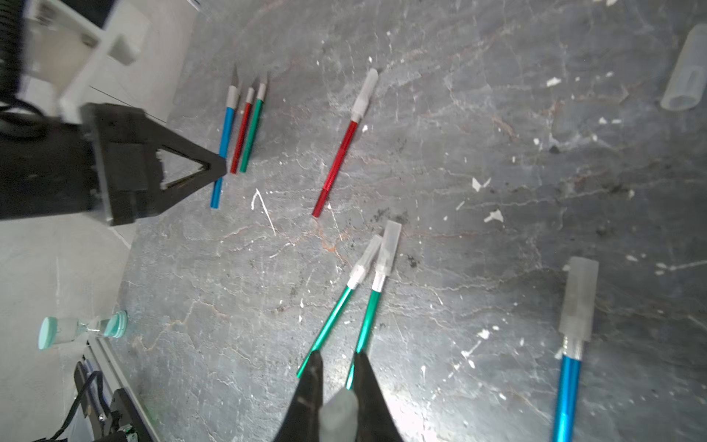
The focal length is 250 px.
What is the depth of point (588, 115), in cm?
15.1
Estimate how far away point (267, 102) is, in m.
0.329
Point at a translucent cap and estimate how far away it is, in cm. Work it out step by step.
Position in the image: (391, 235)
Opposite edges: (381, 273), (395, 222)
Apparent span = √((395 - 381)² + (273 - 222)²) = 53 px
True span ≈ 3.9 cm
Distance = focal length · true span / apparent span = 250 · 3.9 / 53 = 18.4 cm
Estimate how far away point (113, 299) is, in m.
0.558
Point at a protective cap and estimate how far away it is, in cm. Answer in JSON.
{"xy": [580, 290], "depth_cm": 13.2}
